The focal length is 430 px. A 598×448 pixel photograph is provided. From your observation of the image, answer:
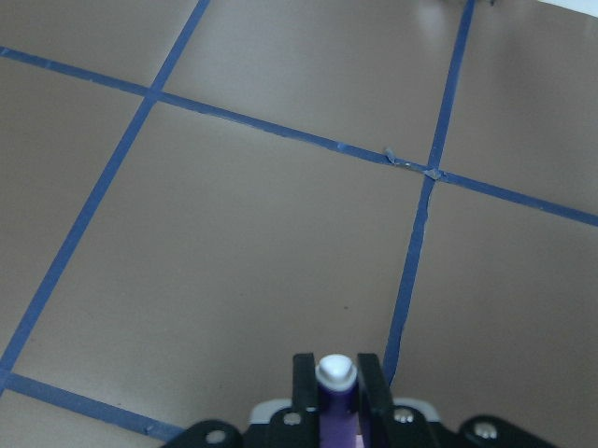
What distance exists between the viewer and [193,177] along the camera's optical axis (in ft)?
1.129

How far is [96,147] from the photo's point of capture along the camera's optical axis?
1.146 ft

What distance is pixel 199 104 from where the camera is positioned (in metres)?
0.371

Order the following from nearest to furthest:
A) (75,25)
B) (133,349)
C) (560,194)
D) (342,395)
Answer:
(342,395) → (133,349) → (560,194) → (75,25)

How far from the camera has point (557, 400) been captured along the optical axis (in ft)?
0.971

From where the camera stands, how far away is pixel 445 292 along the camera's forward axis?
320mm

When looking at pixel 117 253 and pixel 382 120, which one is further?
pixel 382 120

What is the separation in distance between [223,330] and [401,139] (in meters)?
0.214

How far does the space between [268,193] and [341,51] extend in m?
0.162

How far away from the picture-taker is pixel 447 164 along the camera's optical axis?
1.192ft

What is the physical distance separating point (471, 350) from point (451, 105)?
21.3cm

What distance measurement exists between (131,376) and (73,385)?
0.037 m

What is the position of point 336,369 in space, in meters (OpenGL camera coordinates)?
(0.012, -0.047, -0.142)

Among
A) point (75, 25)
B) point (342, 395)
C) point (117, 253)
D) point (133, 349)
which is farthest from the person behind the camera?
point (75, 25)

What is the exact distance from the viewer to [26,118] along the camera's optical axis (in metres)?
0.356

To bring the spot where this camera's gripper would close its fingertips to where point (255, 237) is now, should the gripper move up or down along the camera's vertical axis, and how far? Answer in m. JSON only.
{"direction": "up", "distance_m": 0.048}

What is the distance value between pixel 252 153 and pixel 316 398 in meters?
0.262

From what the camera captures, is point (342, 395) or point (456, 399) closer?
point (342, 395)

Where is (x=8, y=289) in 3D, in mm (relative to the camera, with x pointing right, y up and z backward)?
(-205, -45, -302)

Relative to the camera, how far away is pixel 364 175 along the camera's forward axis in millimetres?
355

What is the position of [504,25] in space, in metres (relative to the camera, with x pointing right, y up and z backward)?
(0.201, 0.199, -0.429)

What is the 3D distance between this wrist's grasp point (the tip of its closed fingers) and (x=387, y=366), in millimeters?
151

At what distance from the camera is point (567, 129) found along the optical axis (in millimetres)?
385

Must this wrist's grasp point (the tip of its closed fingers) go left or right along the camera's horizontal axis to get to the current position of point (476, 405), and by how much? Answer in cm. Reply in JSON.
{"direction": "right", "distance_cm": 10.5}

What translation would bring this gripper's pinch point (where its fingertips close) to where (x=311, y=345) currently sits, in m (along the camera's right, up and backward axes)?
(-0.005, -0.026, -0.140)

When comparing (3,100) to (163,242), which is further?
(3,100)

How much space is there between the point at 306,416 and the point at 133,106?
1.076ft
